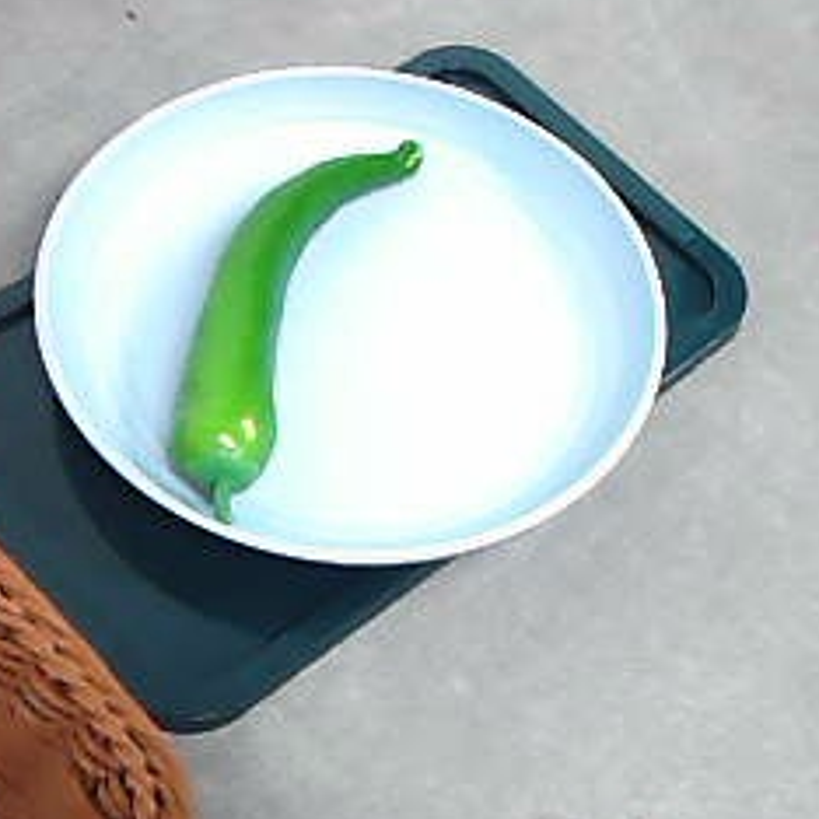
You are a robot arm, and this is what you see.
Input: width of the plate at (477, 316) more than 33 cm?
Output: No.
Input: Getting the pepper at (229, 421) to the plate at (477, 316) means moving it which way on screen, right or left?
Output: Right.
